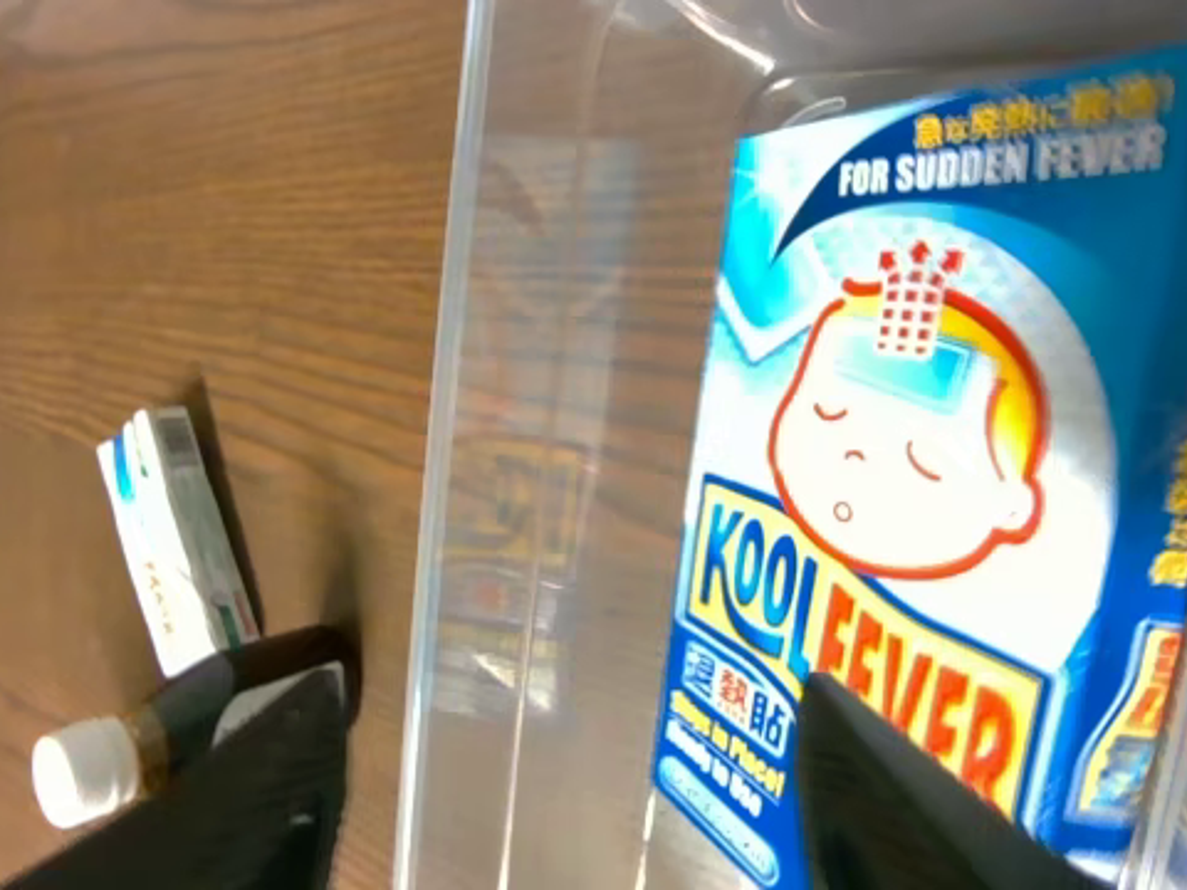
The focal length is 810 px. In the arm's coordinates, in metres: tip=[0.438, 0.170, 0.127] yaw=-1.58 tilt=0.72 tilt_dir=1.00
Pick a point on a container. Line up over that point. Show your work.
Container: at (616, 90)
Going straight down, the gripper lands at: (833, 583)
Offset right in the image ≈ -0.082 m
Offset up in the image ≈ 0.130 m
Image right, in the arm's axes = (cos(yaw), sin(yaw)) = (cos(-1.58), sin(-1.58)) = (-0.009, -1.000)
Image up, in the arm's axes = (-sin(yaw), cos(yaw)) = (1.000, -0.009)
Move = offset right × image right + offset up × image up = -0.082 × (-0.009, -1.000) + 0.130 × (1.000, -0.009) = (0.131, 0.081) m
Goal = tip + move = (0.438, 0.170) + (0.131, 0.081) = (0.569, 0.251) m
Length of the move = √(0.131² + 0.081²) = 0.154 m
Lined up already (within 0.02 m)? 0.154 ≥ 0.02, so no
